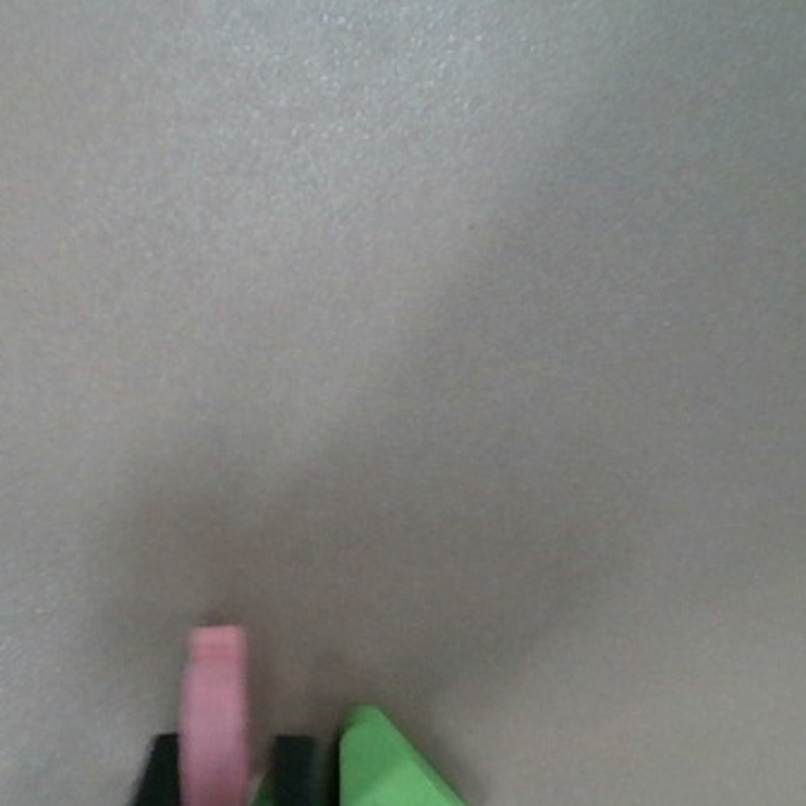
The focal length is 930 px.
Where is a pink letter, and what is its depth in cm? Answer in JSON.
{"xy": [216, 747], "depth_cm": 14.1}
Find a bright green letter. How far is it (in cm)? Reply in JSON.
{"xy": [398, 783], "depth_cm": 15.6}
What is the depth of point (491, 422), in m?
0.162
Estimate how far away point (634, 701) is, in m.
0.168
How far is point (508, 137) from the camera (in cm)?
15.5
